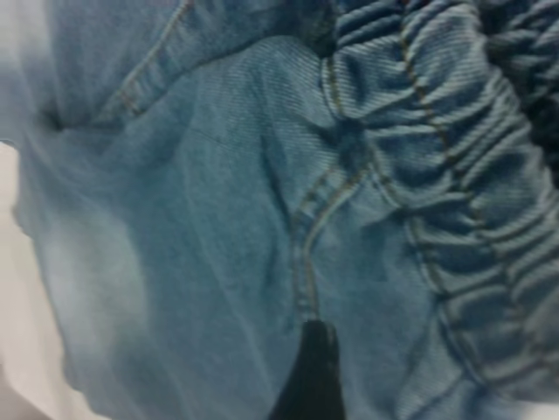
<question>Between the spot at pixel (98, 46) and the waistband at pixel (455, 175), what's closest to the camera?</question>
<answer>the waistband at pixel (455, 175)</answer>
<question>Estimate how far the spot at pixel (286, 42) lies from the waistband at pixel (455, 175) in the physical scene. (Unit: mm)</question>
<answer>about 66 millimetres</answer>
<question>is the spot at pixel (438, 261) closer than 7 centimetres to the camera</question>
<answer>no</answer>
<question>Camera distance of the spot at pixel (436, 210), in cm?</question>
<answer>about 14.0 centimetres</answer>
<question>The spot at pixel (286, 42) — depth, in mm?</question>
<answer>about 162 millimetres</answer>
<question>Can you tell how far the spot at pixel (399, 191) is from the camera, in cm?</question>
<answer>about 14.7 centimetres</answer>
